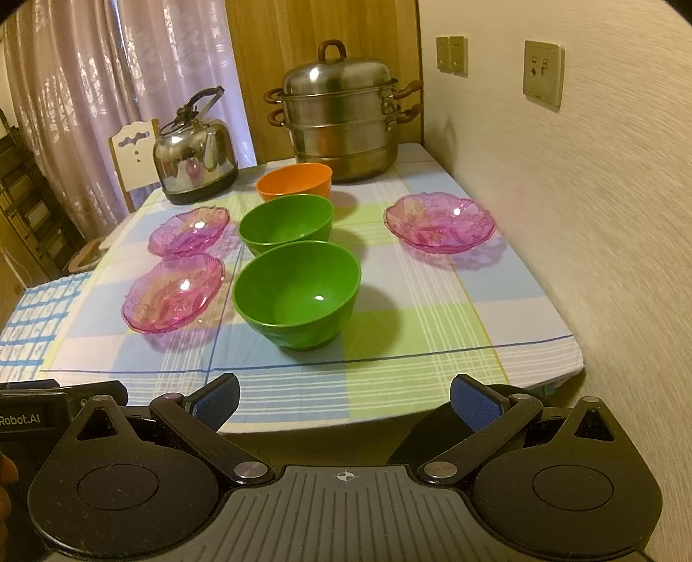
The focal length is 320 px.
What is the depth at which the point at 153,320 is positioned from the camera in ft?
1.466

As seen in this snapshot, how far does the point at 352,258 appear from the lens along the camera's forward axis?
0.370m

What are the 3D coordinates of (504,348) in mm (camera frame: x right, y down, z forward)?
(189, 59, 344)

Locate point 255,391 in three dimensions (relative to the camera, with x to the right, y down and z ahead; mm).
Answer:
(-100, 105, 345)

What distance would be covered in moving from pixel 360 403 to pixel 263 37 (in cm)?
88.8

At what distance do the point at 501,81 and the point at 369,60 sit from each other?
0.302 m

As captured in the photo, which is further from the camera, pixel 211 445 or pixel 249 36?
pixel 249 36

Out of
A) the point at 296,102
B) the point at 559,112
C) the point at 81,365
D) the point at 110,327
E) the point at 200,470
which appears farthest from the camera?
the point at 296,102

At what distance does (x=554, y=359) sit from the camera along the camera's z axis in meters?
0.320

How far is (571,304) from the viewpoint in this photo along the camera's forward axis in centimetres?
34.5

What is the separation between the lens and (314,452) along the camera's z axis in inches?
12.98

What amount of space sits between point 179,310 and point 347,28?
31.45 inches

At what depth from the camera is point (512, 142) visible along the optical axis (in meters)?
0.421

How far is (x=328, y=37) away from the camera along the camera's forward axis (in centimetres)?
65.0

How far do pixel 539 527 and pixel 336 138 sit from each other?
0.700m

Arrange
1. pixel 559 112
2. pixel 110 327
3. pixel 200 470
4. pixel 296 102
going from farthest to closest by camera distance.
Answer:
pixel 296 102
pixel 110 327
pixel 559 112
pixel 200 470

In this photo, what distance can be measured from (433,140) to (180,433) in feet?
2.979

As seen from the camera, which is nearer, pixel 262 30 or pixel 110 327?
pixel 110 327

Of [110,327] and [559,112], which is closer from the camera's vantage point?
[559,112]

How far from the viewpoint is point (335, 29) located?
2.083 feet

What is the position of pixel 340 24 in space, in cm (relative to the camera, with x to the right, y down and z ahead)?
(-0.8, -72.1, 62.5)

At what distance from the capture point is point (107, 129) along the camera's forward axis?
4.414 ft

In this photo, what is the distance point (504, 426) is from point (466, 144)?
0.668 meters
